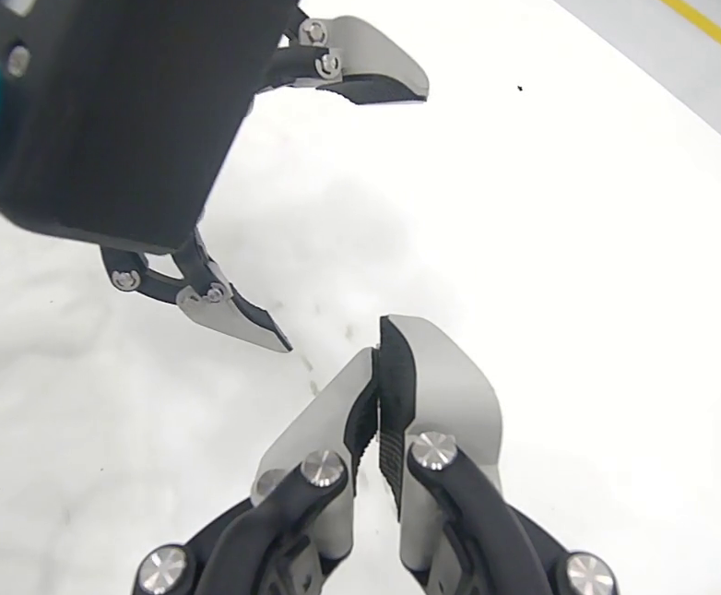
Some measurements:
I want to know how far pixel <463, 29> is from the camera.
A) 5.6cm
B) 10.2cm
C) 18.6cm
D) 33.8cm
D)
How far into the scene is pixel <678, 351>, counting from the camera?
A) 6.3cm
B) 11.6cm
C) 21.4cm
C)
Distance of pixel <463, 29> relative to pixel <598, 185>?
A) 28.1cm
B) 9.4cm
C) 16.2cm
C)
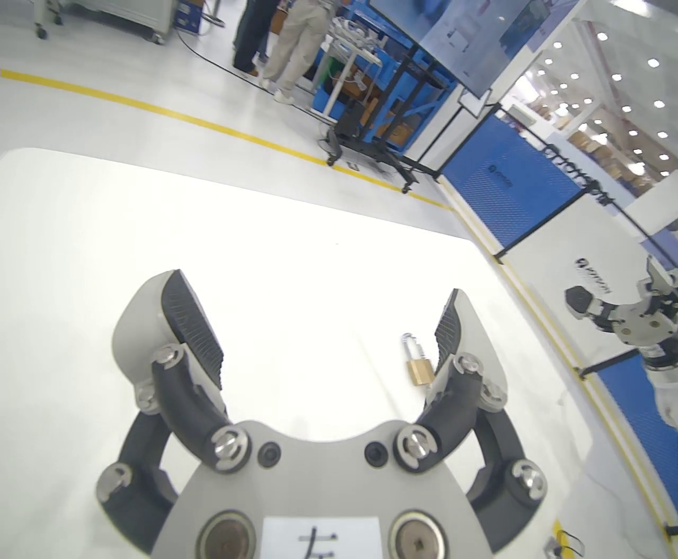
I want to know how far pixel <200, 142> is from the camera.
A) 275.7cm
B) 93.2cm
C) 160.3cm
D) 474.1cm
C)
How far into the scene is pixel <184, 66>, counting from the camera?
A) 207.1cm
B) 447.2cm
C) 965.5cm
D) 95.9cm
A)
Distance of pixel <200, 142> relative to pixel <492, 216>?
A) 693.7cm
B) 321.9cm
B)
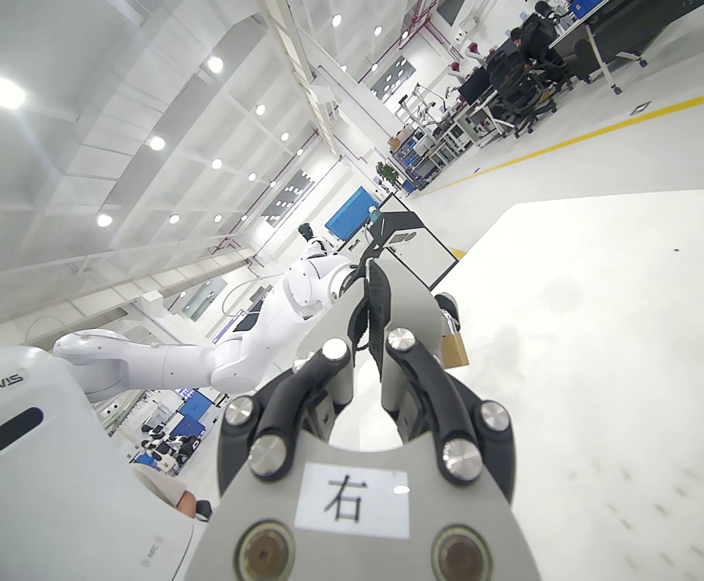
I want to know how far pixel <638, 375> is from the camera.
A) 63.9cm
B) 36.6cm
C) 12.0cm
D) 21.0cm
D)
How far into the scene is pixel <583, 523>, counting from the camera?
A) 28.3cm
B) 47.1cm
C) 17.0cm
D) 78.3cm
C)
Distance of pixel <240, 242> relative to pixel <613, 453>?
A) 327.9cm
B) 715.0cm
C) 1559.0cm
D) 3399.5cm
B)
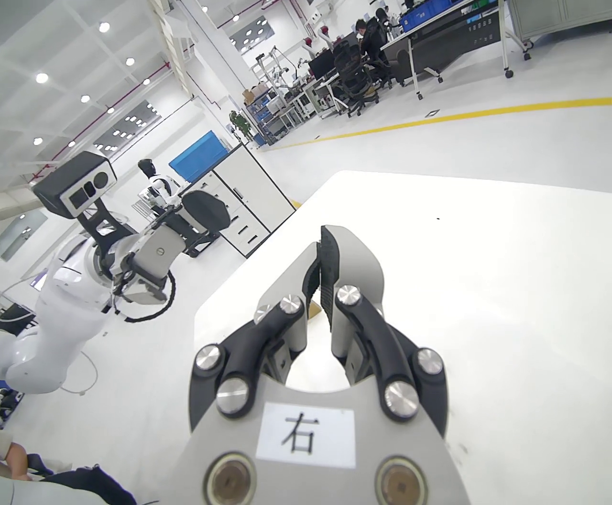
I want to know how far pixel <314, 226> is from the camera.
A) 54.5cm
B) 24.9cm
A)
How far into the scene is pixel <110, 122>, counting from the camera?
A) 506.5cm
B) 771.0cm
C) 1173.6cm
A)
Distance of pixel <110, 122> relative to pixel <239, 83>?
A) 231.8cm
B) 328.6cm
B)
